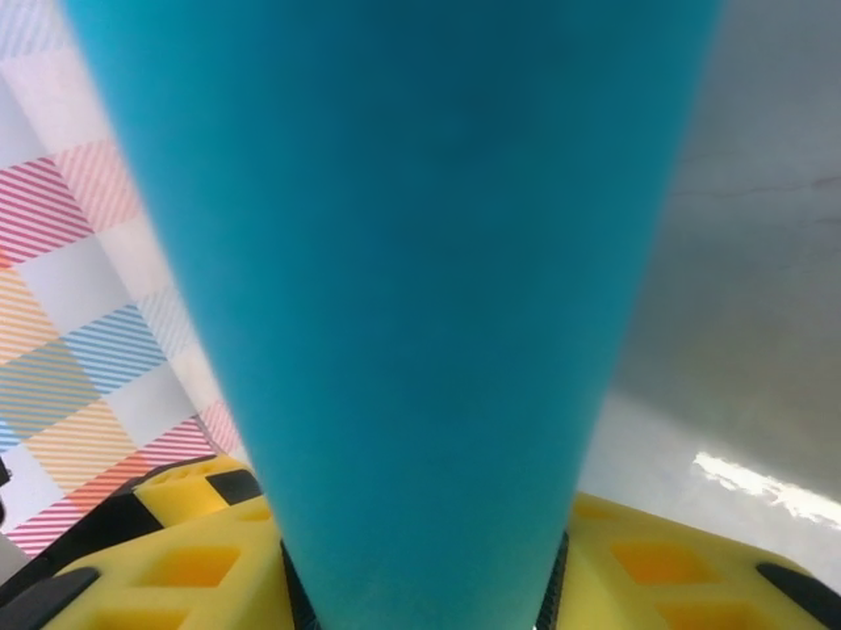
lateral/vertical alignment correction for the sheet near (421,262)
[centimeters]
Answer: Translate 0.1 cm left and 5.8 cm up.
